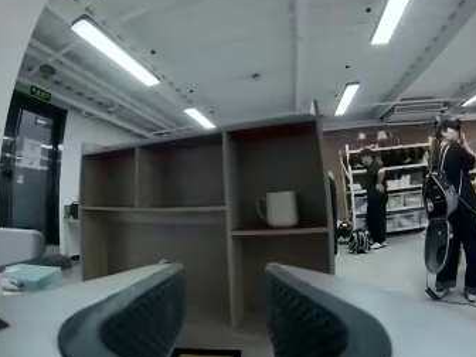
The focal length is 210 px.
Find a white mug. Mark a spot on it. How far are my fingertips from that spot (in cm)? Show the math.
Where the fingertips would meet: at (211, 259), depth ~ 10.7 cm
White mug: at (281, 208), depth ~ 53.3 cm
Forward = object depth - fingertip depth = 53.3 - 10.7 = 42.6 cm
Right of the fingertips ~ 15.1 cm
Down from the fingertips ~ 7.6 cm
Distance = sqrt(forward**2 + right**2 + down**2) = sqrt(42.6**2 + 15.1**2 + 7.6**2) = 45.8 cm
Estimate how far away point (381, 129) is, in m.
3.970
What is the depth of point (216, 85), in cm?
336.9
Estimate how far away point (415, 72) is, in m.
2.584
